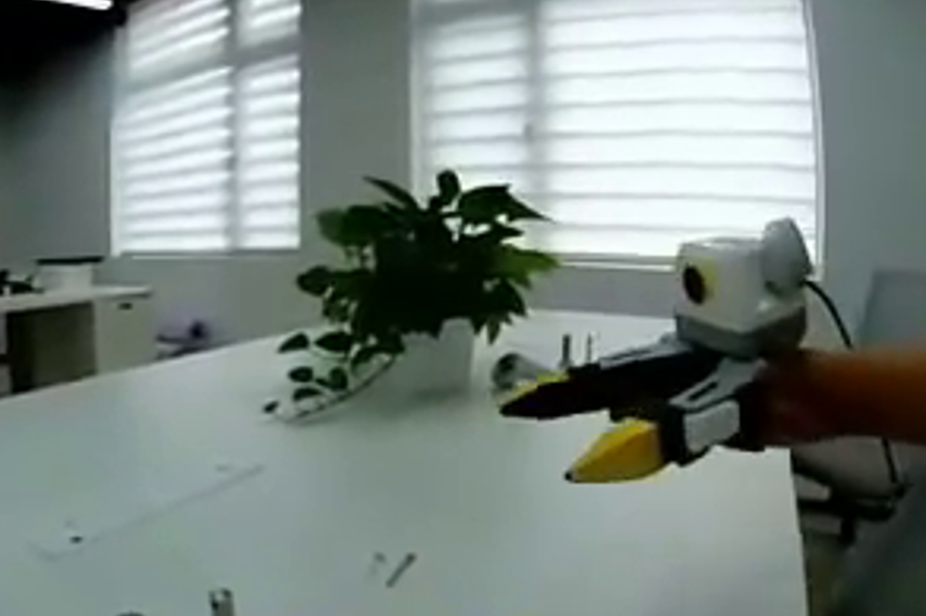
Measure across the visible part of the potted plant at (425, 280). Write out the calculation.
Physical size ≈ 36.5 cm
Edge pixels: (316, 297), (554, 262)
Size in pixels = √((554 − 316)² + (297 − 262)²) = 241 px
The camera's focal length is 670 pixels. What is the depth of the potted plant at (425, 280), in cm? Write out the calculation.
Depth = focal length × physical size ÷ size in pixels = 670 × 36.5 ÷ 241 = 101.5 cm
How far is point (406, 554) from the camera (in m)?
0.539
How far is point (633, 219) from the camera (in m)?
2.429
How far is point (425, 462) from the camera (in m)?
0.764
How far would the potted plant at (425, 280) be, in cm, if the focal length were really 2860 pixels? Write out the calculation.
Depth = focal length × physical size ÷ size in pixels = 2860 × 36.5 ÷ 241 = 433.2 cm
